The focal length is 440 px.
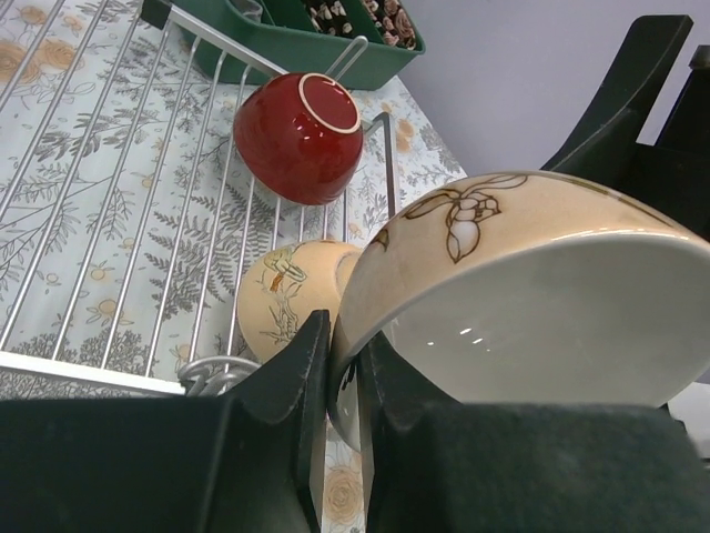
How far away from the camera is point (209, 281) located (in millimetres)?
344

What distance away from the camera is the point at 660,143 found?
0.200m

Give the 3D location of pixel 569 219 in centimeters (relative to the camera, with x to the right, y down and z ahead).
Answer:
(4.9, -1.1, 9.5)

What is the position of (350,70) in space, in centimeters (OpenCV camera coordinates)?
(0.5, -24.1, 52.3)

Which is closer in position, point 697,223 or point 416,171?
point 697,223

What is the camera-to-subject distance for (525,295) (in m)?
0.174

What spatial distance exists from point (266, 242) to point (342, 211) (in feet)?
0.358

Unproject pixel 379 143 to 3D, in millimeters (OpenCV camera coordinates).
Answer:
(44, -165, 566)

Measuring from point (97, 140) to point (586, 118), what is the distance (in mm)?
333

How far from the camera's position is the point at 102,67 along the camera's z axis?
362 millimetres

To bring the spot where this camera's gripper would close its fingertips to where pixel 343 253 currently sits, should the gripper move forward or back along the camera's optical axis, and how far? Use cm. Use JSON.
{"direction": "forward", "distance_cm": 14.0}

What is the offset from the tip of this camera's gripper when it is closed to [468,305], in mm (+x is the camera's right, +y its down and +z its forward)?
(53, -3, 33)

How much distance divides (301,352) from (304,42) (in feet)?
1.312

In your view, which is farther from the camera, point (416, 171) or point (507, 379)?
point (416, 171)

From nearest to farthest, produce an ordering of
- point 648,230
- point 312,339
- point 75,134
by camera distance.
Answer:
point 648,230, point 312,339, point 75,134

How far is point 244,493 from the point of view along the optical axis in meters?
0.044

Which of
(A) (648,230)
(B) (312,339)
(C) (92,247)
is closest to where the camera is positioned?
(A) (648,230)

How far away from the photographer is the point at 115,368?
28.0 cm

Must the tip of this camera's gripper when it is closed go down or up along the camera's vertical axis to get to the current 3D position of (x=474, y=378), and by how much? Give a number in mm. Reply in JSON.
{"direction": "down", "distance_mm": 28}

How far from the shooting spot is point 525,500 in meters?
0.029

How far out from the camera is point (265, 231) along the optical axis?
398mm

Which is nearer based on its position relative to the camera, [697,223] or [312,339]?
[312,339]

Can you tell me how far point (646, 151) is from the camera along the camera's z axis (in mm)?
195

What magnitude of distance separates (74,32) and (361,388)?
1.353 ft

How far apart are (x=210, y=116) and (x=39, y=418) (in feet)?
1.341

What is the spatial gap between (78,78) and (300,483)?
0.395 meters

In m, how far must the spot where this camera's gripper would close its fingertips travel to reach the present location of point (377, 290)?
0.040
